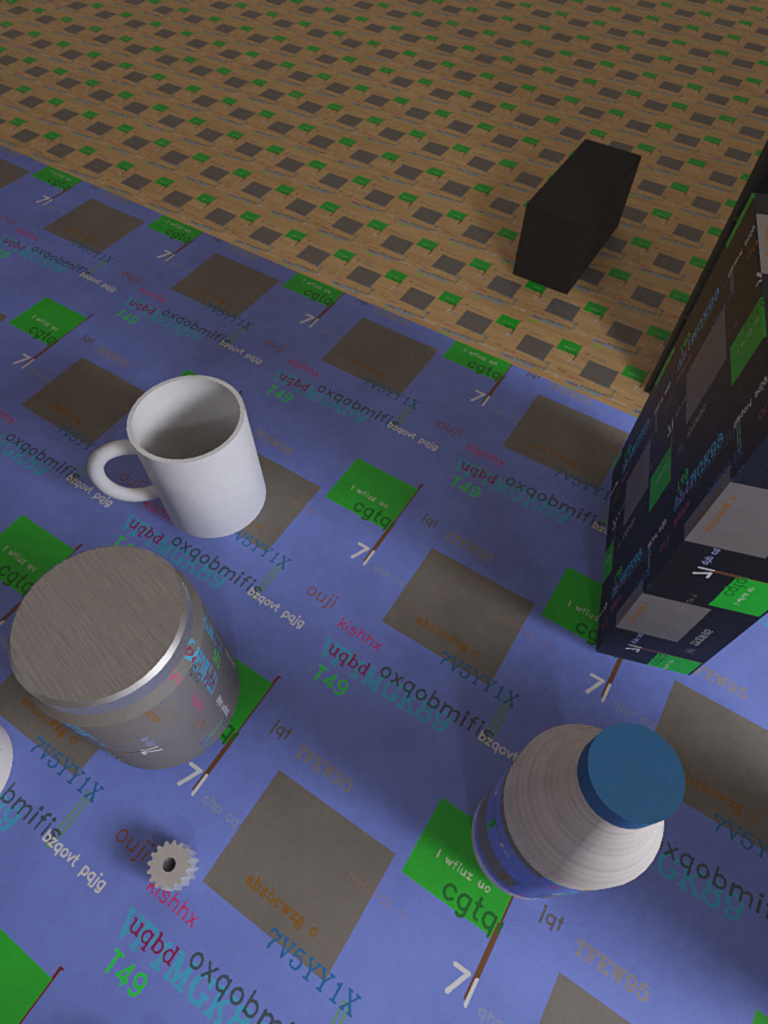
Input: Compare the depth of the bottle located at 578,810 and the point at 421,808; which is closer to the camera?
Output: The bottle located at 578,810
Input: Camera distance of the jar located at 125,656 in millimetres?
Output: 286 millimeters
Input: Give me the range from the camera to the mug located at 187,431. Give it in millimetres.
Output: 464 millimeters
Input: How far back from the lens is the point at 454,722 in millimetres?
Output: 390 millimeters
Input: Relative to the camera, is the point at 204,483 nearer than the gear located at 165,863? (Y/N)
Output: N
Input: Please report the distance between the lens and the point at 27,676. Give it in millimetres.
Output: 281 millimeters
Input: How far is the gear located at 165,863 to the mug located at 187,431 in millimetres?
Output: 278 millimeters
